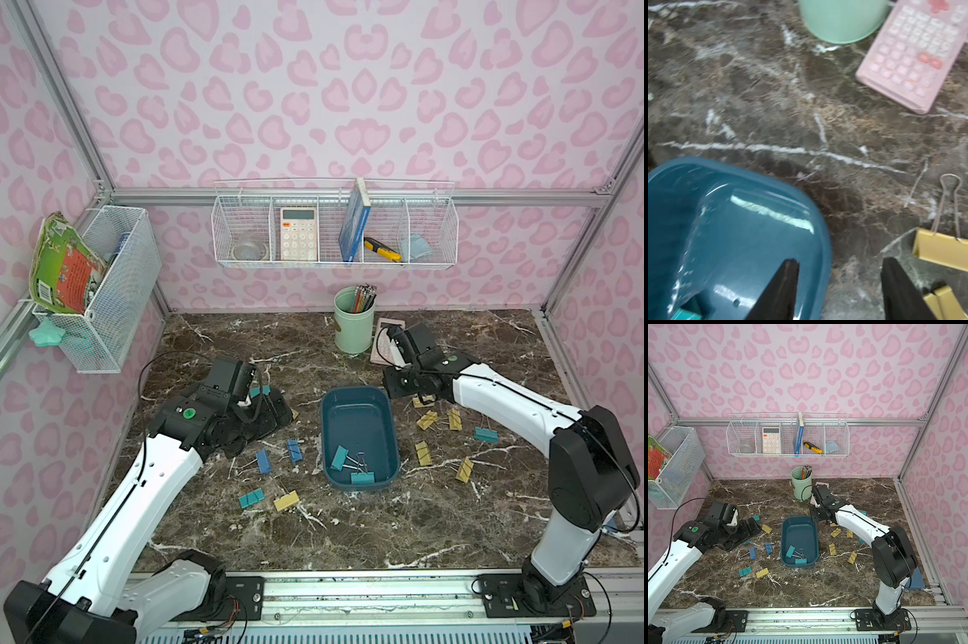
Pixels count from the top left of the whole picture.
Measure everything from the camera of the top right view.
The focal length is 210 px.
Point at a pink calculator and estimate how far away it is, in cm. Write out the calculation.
Position in the image: (927, 39)
Opposite edges: (892, 9), (962, 45)
Span in the image = √((962 − 892)² + (45 − 9)²) = 79 px
Real span ≈ 8.0 cm
Depth = focal length × real span / span in the image = 210 × 8.0 / 79 = 21.3 cm
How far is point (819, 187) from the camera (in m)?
0.218
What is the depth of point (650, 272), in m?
0.183
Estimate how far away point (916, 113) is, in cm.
22.1
